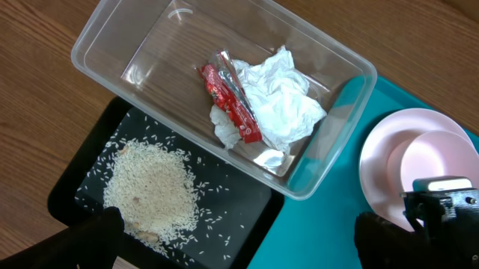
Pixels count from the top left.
Query: Which side of the image centre is crowded by the pink plate at [413, 122], right or left?
Result: right
Query: If this photo were printed on thin paper and viewed from the printed side, on which side would the pink plate at [413, 122] be: left or right?
Result: right
